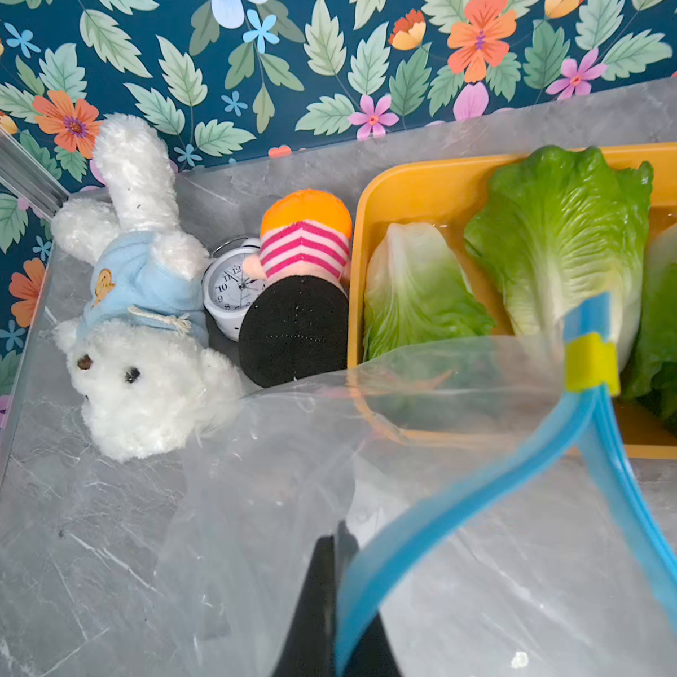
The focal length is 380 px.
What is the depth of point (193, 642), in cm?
31.0
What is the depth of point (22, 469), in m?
0.40
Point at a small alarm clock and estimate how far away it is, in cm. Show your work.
Pixel: (231, 290)
Edges: (213, 318), (255, 237)
Apparent size = √((255 − 213)² + (318 − 237)²) = 91 px
Actual size ≈ 9.5 cm
Depth = focal length × actual size ÷ apparent size = 380 × 9.5 ÷ 91 = 39.7 cm
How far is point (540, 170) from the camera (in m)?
0.32
